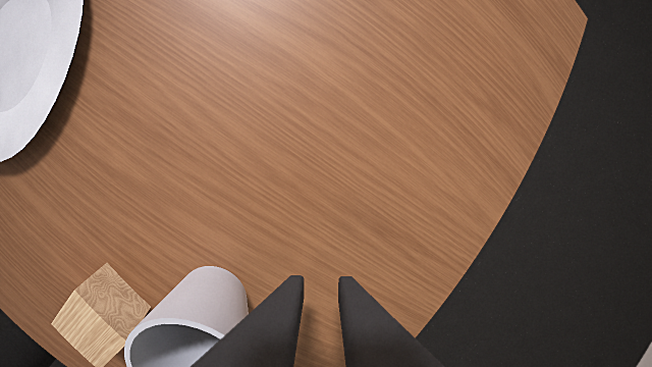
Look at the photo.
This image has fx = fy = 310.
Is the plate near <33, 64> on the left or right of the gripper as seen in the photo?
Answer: left
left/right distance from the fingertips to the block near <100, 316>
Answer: left: 130 millimetres
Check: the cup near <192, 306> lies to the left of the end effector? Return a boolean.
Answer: true
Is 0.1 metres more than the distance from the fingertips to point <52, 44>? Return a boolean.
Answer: false
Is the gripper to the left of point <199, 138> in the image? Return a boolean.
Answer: false
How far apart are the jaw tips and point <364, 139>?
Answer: 96 millimetres
